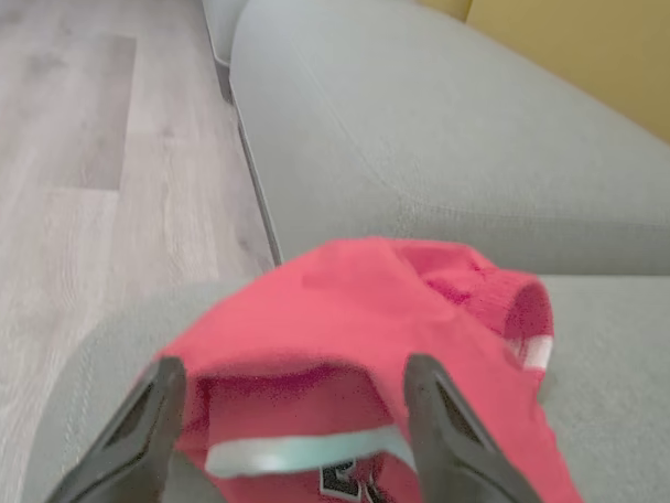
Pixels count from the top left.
Looking at this photo, what's the depth of the spot at pixel 323,177? Answer: ~27.8 inches
Along the viewing direction, how far away is the spot at pixel 656,27? Answer: ~38.8 inches
quick q: the spot at pixel 274,393 farther from cam than the spot at pixel 511,27? Answer: no
